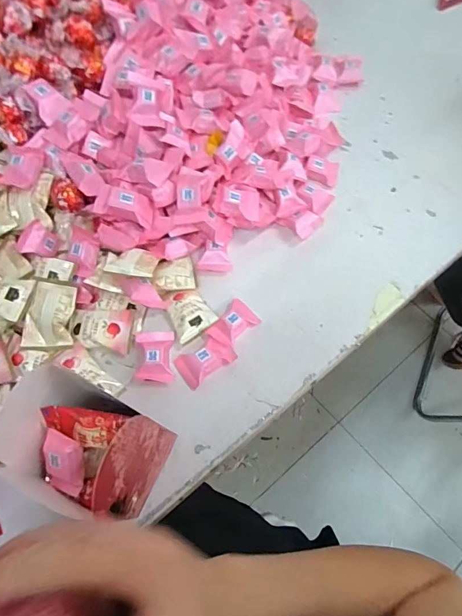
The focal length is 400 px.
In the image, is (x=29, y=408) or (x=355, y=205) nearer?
(x=29, y=408)

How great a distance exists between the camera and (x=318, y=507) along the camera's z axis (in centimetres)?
94.3

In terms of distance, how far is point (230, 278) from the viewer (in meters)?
0.442

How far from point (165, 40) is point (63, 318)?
1.064ft

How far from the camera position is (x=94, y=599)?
0.156 m

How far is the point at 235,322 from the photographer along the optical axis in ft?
1.310

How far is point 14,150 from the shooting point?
44.4 cm

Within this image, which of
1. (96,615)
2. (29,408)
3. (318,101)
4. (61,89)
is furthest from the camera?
(318,101)

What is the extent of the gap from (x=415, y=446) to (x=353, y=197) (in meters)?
0.812

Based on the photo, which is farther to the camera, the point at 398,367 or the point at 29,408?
the point at 398,367

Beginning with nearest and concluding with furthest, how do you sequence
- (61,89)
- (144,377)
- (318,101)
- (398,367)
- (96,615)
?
1. (96,615)
2. (144,377)
3. (61,89)
4. (318,101)
5. (398,367)

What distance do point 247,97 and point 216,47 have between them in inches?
3.24

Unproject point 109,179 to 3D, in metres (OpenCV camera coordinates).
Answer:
(-0.117, -0.124, 0.443)

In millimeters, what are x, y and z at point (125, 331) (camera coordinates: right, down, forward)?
(-99, 26, 404)

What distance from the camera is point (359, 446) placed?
3.329 feet

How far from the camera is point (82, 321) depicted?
0.411 meters

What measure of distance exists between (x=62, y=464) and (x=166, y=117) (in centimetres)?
36.2

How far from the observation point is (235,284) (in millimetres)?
440

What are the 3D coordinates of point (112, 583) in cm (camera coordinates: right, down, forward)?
(-4.8, 11.4, 15.9)

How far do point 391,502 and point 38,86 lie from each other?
1.048m

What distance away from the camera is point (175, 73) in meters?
0.482

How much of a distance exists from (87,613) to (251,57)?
55.5 cm

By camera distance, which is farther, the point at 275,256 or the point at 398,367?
the point at 398,367
